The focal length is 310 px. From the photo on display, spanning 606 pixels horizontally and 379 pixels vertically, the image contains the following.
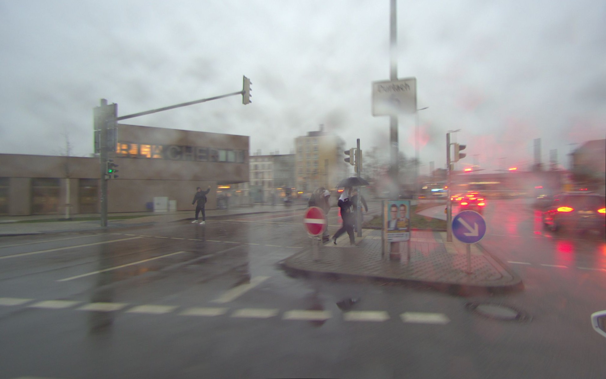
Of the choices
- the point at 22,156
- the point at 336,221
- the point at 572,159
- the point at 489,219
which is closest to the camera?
the point at 489,219

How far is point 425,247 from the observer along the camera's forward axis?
587 centimetres

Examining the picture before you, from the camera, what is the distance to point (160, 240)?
2880 cm

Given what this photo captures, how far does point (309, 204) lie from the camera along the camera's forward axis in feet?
21.8

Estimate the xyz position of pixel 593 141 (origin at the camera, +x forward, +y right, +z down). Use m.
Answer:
(29.35, 27.23, -4.52)

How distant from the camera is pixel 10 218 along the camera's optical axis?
20124mm

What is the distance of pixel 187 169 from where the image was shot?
30.1 m

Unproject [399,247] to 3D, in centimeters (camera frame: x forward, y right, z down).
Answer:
(598, 182, 102)

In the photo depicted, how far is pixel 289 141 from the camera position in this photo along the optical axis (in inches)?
263

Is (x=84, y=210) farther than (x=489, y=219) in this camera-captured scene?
Yes

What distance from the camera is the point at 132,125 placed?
27688mm

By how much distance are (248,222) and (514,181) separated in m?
5.05

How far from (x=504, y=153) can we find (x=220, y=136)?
29.4 meters

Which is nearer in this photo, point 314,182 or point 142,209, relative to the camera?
point 314,182

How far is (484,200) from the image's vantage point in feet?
18.1

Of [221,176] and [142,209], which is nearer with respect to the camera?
[142,209]

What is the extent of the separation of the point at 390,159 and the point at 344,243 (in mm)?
2129

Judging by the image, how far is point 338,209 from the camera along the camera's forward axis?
6.43m

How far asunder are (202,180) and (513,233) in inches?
1143

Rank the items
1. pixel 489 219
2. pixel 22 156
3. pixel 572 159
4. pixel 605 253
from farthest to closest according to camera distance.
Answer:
pixel 572 159, pixel 22 156, pixel 605 253, pixel 489 219

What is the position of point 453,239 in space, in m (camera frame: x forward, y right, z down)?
(5.69, 2.71, 0.85)

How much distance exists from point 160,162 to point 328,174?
26.4m

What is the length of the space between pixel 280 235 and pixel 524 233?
4407 mm
